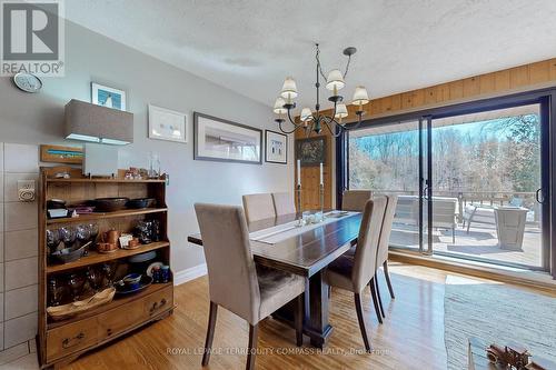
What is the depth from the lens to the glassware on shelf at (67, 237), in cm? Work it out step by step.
Edge pixels: (67, 226), (67, 246)
Real span parallel to the image plane ≈ 15.6 cm
Apparent span = 246 − 226 = 20 px
Focal length ≈ 230 px
Depth = focal length × real span ÷ apparent span = 230 × 15.6 ÷ 20 = 179.4 cm
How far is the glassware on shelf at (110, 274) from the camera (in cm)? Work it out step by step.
Edge pixels: (108, 263), (108, 286)
Real span parallel to the image plane ≈ 19.3 cm
Apparent span = 286 − 263 = 23 px
Depth = focal length × real span ÷ apparent span = 230 × 19.3 ÷ 23 = 193.0 cm
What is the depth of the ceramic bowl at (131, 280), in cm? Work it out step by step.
Edge pixels: (122, 279), (141, 279)
Real span parallel to the image plane ≈ 15.1 cm
Apparent span = 141 − 122 = 19 px
Depth = focal length × real span ÷ apparent span = 230 × 15.1 ÷ 19 = 182.8 cm
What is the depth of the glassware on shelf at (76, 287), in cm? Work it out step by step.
Edge pixels: (77, 273), (74, 301)
Real span parallel to the image plane ≈ 21.0 cm
Apparent span = √((77 − 74)² + (301 − 273)²) = 28 px
Depth = focal length × real span ÷ apparent span = 230 × 21.0 ÷ 28 = 172.5 cm
